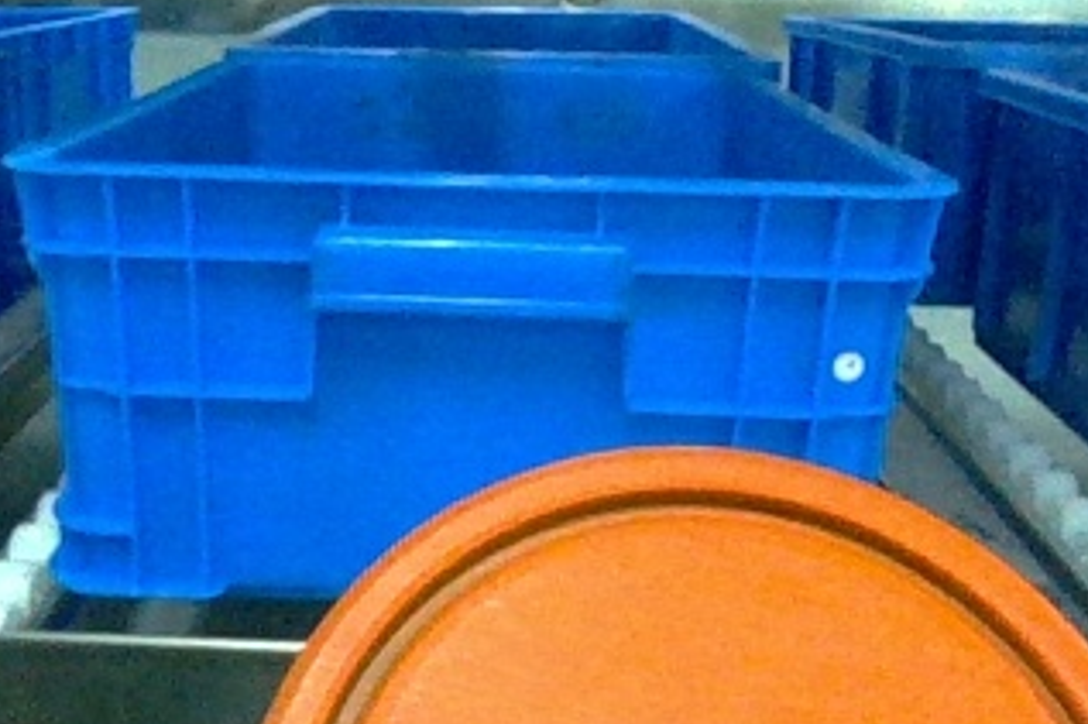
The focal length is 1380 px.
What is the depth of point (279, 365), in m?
0.468
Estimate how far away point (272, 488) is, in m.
0.490
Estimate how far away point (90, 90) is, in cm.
113.9
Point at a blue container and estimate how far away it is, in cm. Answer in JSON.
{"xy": [458, 279], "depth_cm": 44.0}
